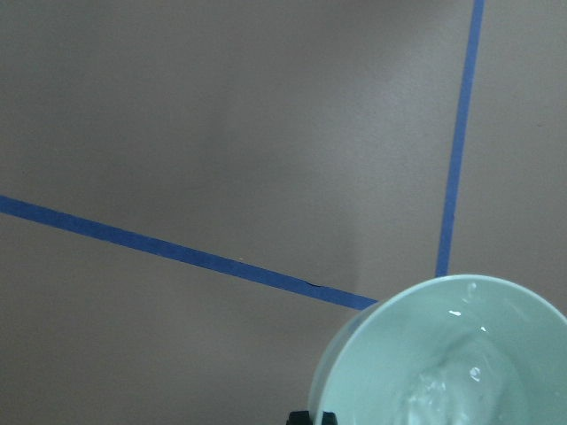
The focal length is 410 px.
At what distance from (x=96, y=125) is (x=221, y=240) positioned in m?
0.112

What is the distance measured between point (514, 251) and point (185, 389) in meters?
0.264

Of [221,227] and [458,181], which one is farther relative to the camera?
[458,181]

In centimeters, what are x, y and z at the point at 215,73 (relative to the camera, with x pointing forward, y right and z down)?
(29.4, -4.8, -10.0)

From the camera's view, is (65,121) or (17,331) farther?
(65,121)

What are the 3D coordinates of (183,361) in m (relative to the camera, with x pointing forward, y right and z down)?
(0.260, -0.063, 0.093)

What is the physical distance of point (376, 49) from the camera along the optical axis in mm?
325

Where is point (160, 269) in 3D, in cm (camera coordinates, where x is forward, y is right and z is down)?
(26.6, -7.9, 3.6)

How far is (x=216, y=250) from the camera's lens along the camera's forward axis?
0.275 meters

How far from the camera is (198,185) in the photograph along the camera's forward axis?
0.916 feet

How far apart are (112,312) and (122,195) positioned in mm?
74

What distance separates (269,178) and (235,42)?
105 millimetres

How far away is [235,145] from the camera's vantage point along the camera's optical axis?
0.289 metres

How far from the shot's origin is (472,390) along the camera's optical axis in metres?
0.215

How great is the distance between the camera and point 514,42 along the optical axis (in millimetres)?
356

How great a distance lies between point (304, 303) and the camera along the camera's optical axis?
28.2cm

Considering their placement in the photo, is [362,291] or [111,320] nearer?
[111,320]

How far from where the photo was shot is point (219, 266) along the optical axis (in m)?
0.273

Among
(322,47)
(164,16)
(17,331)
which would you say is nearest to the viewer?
(17,331)

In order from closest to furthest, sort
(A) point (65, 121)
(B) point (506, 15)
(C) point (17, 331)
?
(C) point (17, 331) < (A) point (65, 121) < (B) point (506, 15)

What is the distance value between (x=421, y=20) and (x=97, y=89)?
258mm

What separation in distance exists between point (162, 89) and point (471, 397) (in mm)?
267

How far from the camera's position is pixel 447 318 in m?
0.207
